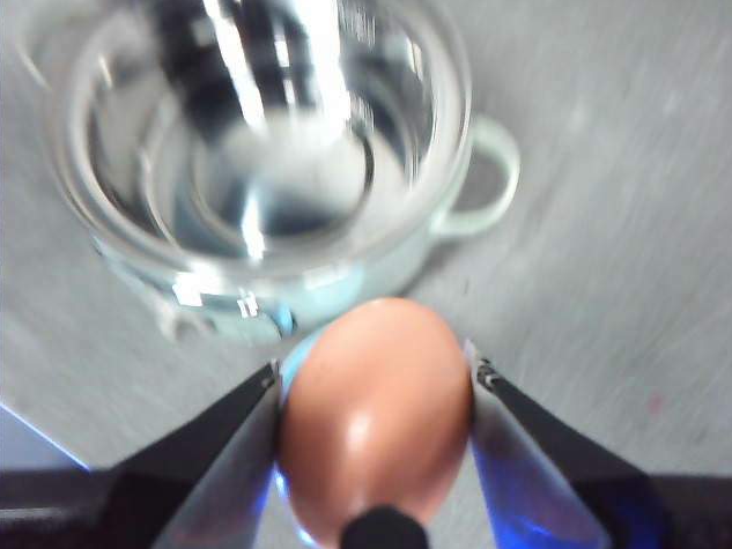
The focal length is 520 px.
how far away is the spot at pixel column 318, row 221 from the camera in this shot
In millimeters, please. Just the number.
380
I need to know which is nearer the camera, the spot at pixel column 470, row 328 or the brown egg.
brown egg
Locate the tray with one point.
not in the image
